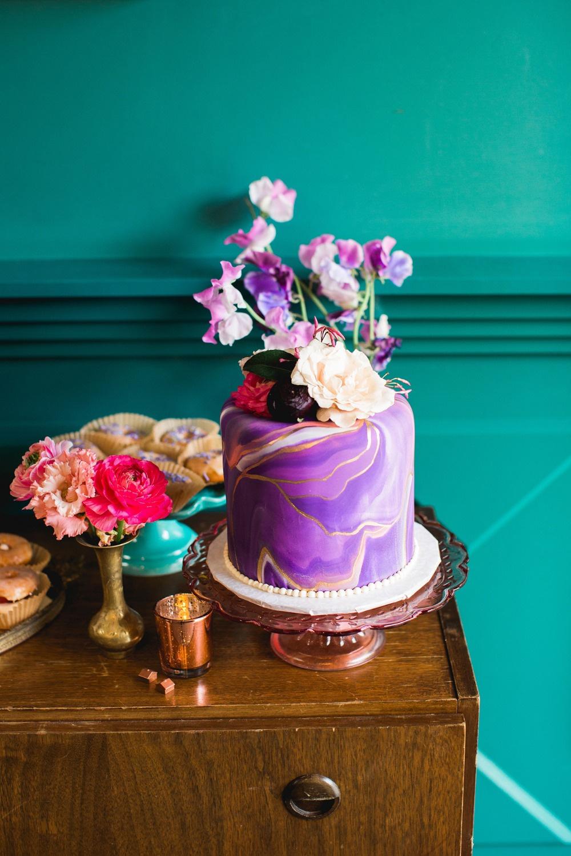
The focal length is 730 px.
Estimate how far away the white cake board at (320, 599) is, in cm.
82.4
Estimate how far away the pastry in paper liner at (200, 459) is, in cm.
111.5
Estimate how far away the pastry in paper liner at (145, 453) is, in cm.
112.7
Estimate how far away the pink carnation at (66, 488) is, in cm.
81.5
